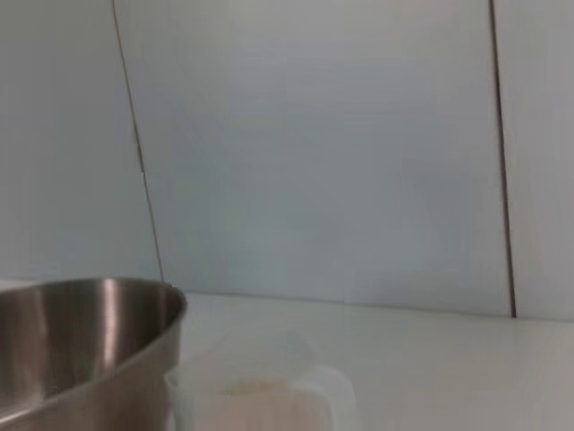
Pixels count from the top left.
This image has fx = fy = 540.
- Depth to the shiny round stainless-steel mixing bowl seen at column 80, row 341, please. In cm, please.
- 37.8cm.
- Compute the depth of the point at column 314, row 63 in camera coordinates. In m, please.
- 0.515m.
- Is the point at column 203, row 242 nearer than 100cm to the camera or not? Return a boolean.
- True
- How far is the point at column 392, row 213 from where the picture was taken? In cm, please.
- 51.1cm.
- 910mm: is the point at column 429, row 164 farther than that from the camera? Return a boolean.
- False
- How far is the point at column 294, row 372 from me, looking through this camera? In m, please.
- 0.426m.
